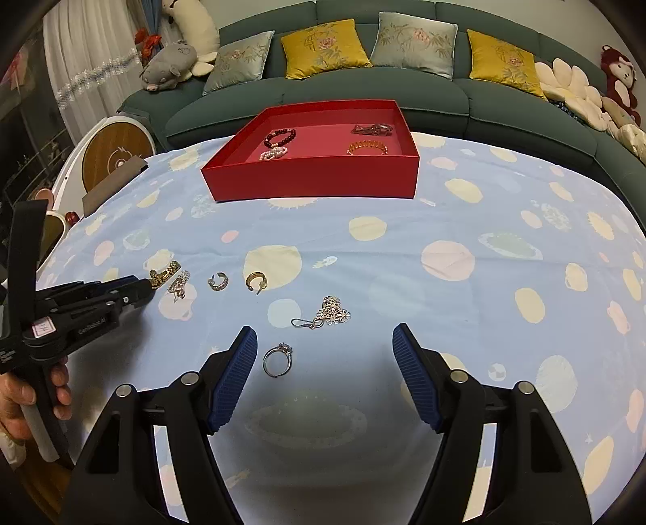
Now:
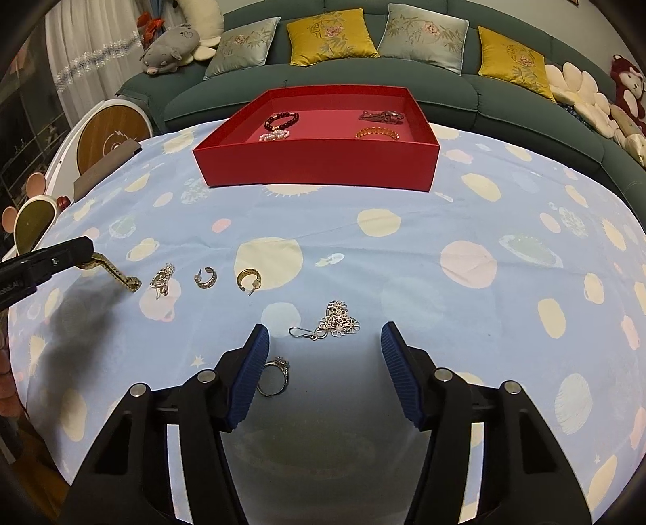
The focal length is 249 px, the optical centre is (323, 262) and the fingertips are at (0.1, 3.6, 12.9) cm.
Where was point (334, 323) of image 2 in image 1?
[329, 313]
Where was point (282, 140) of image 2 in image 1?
[281, 159]
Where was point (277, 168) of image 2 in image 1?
[278, 184]
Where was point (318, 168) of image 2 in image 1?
[313, 183]
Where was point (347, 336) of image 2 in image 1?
[340, 324]
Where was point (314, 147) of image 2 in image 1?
[309, 165]
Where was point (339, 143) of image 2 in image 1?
[332, 160]
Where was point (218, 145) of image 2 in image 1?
[223, 164]
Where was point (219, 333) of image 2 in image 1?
[231, 327]
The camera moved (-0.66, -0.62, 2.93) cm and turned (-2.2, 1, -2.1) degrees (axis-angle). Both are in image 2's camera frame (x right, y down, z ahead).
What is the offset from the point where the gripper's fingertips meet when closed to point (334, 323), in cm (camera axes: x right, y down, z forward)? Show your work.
Same point in image 1: (329, 313)
Lens distortion: small
Corrected for the turn = (329, 313) rotated by (2.2, -1, 2.1) degrees = (323, 303)
Parallax in y = 303 − 323 = -20 px
Pixels from centre = 303 − 262 = 41 px
Depth = (focal length × move down − pixels from centre × move ahead) / parallax = (249 × (-0.62) − 41 × 2.93) / (-20) = (-154.38 − 120.13) / (-20) = -274.51 / (-20) = 13.7 cm
Right of the camera = (x − centre x) × depth / focal length = (334 − 323) × 13.7 / 249 = 0.6 cm
Down from the camera = (y − centre y) × depth / focal length = (323 − 262) × 13.7 / 249 = 3.4 cm
From the fingertips = (right, down, depth) − fingertips = (0.6, 3.4, 13.7) − (0.1, 3.6, 12.9) = (0.5, -0.2, 0.8) cm
Would closing now pinch that exact spot? maybe
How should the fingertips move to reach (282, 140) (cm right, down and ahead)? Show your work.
Same point in image 1: (281, 159)
Lens distortion: small
Corrected for the turn = (281, 159) rotated by (2.2, -1, 2.1) degrees = (280, 146)
Parallax in y = 146 − 140 = 6 px, too small to triangulate
Depth ≈ 19.7 cm
Right of the camera ≈ -3.5 cm
Down from the camera ≈ -10.6 cm
From the fingertips = (right, down, depth) − fingertips = (-3.5, -10.6, 19.7) − (0.1, 3.6, 12.9) = (-3.6, -14.2, 6.8) cm
Would closing now pinch that exact spot? no
